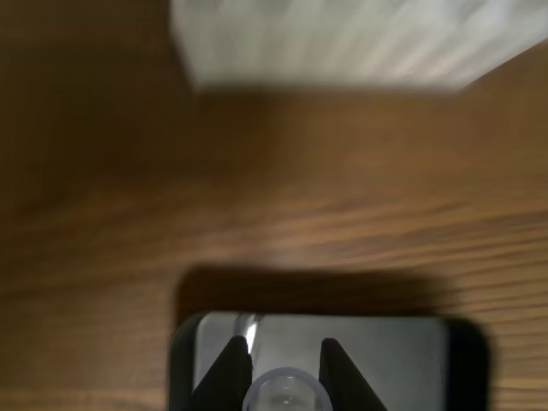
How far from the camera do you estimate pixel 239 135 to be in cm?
27.3

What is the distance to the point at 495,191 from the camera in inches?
11.20

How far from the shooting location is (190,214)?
26.7cm

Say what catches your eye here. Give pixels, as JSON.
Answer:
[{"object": "clear test tube", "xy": [286, 406]}]

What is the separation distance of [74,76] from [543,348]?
36.8 centimetres

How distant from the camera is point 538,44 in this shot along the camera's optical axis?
0.967ft

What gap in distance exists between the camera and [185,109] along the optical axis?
271 mm

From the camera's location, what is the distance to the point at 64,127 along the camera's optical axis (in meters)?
0.263

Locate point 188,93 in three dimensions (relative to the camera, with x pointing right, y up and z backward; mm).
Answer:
(-56, 73, -271)

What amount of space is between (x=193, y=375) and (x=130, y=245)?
90 millimetres

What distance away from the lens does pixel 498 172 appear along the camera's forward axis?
28.6cm

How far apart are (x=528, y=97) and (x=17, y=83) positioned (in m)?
0.350

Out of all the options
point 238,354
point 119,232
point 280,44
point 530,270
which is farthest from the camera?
point 530,270

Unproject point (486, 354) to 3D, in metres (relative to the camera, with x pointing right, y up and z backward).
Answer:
(0.124, -0.087, -0.230)

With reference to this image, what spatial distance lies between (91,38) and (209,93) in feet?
0.275

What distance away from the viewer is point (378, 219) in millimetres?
276

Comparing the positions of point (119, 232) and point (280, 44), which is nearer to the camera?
point (280, 44)

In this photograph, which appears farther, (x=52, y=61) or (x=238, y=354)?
(x=52, y=61)
